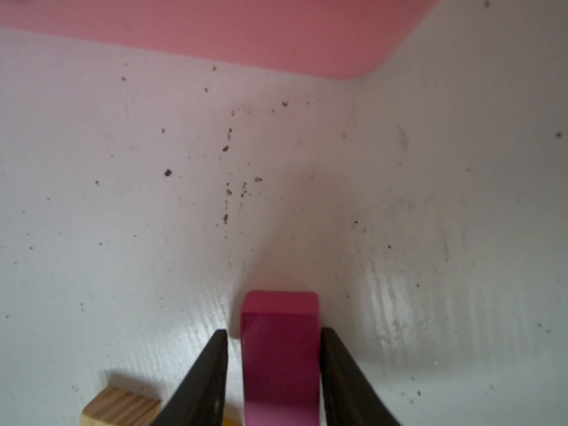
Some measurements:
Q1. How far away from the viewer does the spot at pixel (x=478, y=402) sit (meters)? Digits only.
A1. 0.102

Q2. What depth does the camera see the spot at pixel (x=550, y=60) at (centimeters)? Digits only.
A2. 8.5

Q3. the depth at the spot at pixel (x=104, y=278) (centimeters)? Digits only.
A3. 10.2

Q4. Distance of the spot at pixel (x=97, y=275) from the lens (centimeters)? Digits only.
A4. 10.2

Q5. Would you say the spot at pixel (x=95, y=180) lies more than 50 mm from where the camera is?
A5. yep

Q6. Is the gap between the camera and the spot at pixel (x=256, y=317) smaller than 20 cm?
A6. yep

